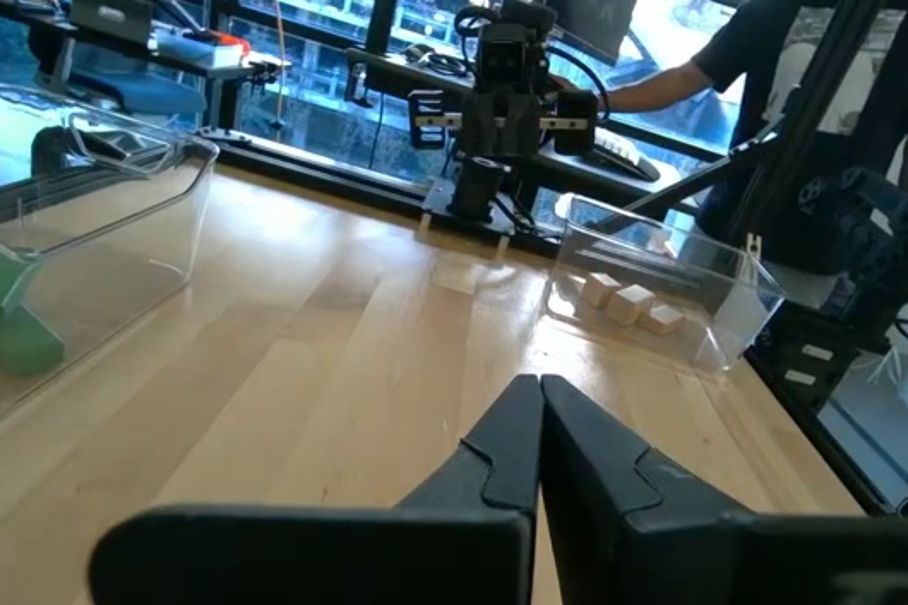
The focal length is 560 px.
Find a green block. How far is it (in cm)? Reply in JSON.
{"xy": [28, 347], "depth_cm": 30.5}
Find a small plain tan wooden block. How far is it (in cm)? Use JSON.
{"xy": [603, 287], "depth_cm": 60.9}
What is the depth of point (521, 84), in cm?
55.3
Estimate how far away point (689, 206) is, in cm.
80.0
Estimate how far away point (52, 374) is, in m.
0.32
